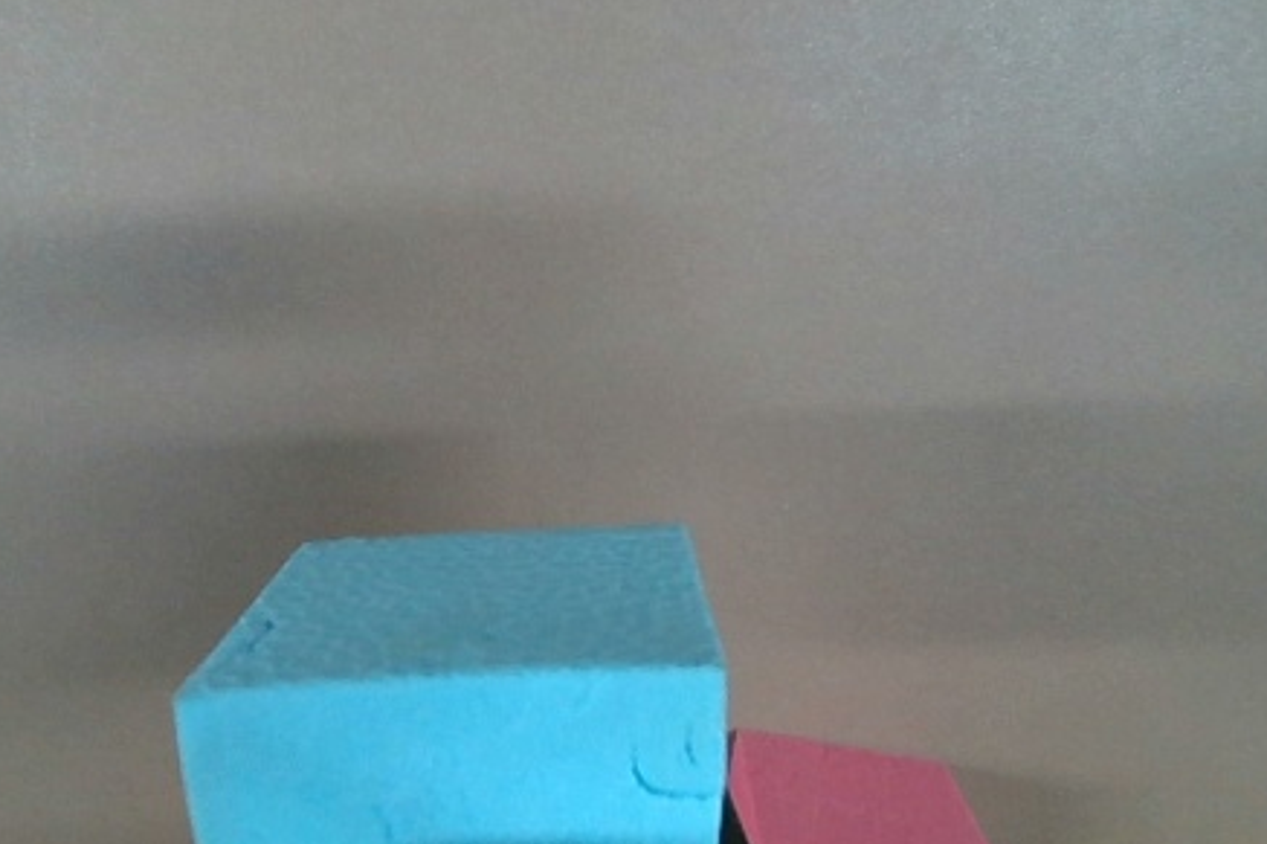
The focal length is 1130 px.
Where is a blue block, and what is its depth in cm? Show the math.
Position in the image: (450, 741)
Edge pixels: (192, 812), (717, 812)
Span in the image = 717 - 192 = 525 px
True span ≈ 5.4 cm
Distance from the camera = focal length · true span / span in the image = 1130 · 5.4 / 525 = 11.6 cm
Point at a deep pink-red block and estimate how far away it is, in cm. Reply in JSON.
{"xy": [882, 828], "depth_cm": 28.0}
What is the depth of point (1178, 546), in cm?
29.6
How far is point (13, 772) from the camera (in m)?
0.333
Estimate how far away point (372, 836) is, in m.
0.115
